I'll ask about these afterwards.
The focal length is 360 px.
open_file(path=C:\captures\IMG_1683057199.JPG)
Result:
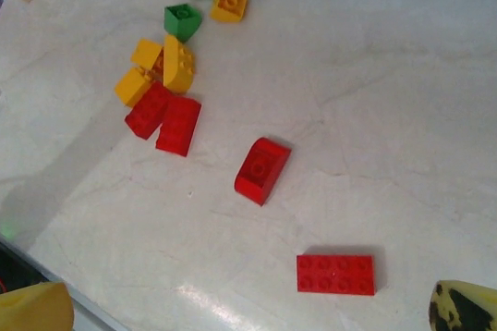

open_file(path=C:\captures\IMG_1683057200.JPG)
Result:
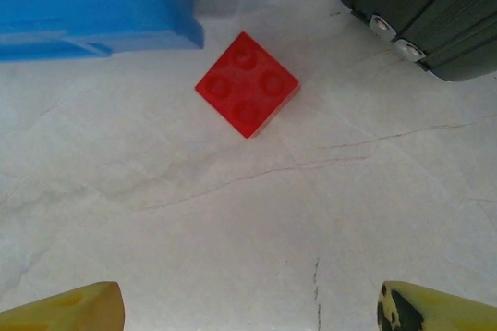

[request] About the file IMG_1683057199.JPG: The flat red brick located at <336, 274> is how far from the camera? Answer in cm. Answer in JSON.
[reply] {"answer_cm": 30.3}
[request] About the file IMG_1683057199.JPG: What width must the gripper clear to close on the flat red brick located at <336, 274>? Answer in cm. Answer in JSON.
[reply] {"answer_cm": 3.2}
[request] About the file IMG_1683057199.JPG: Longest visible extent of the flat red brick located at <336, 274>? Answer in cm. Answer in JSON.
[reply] {"answer_cm": 6.4}
